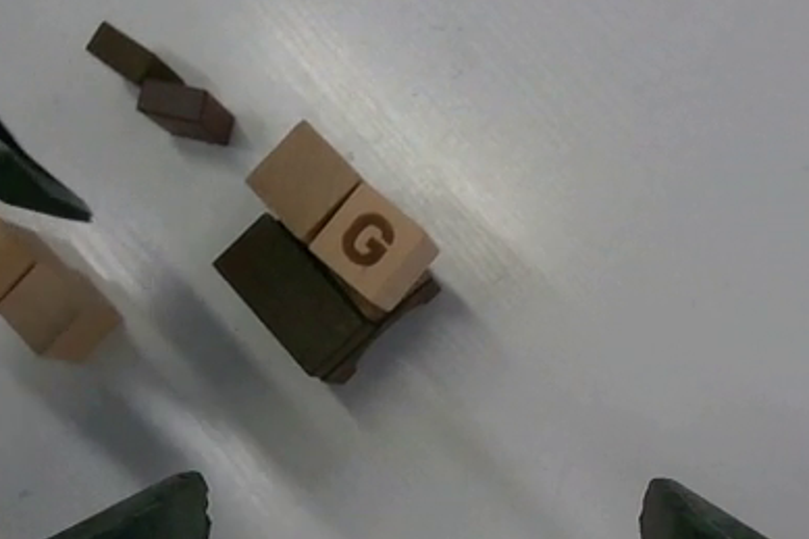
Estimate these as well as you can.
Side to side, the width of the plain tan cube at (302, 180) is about 3.0 centimetres.
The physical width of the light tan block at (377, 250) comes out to 3.7 centimetres.
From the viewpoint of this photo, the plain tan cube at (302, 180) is 27.8 centimetres away.
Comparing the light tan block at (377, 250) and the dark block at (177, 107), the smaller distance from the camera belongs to the light tan block.
